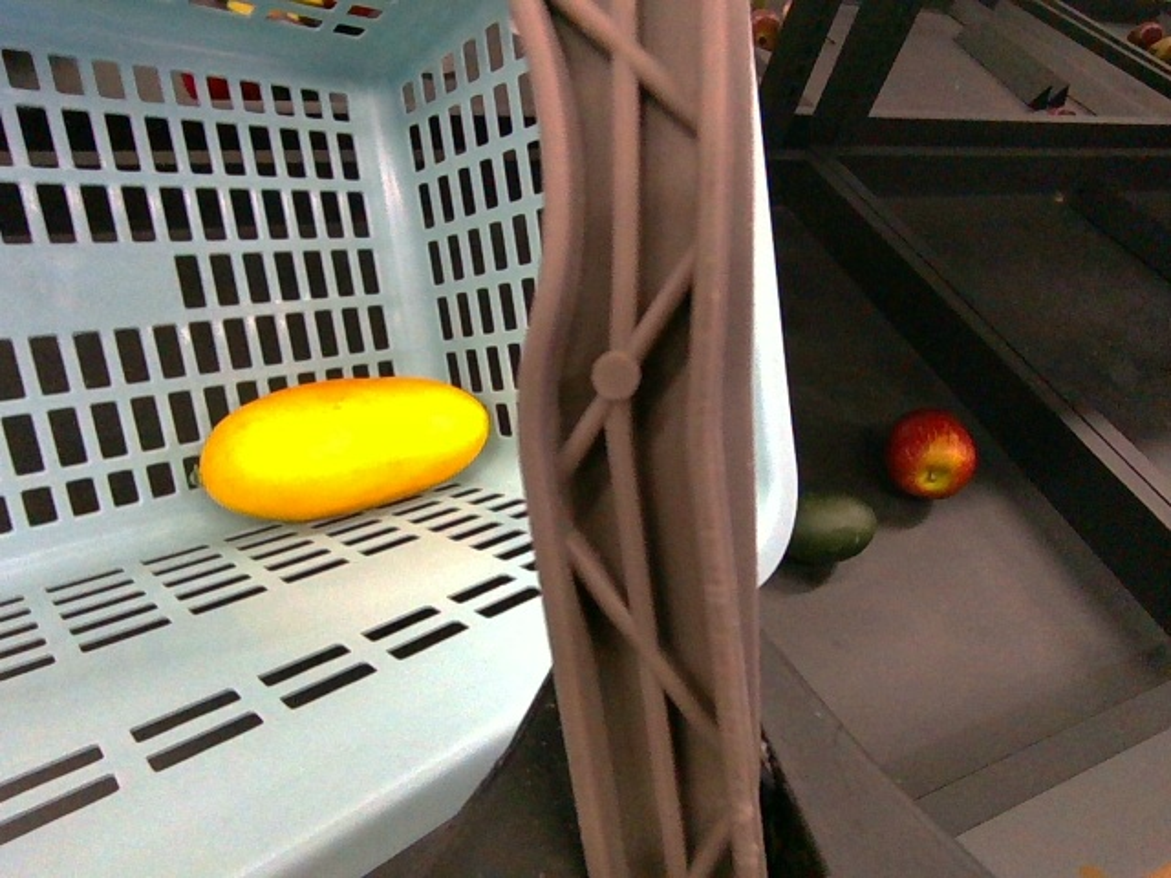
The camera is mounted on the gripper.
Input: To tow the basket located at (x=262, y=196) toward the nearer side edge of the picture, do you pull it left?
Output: yes
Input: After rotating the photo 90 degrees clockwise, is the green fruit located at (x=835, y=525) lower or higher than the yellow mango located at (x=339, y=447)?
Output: lower
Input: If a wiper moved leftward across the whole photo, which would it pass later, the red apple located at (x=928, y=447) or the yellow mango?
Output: the yellow mango
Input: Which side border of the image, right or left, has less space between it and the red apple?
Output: right
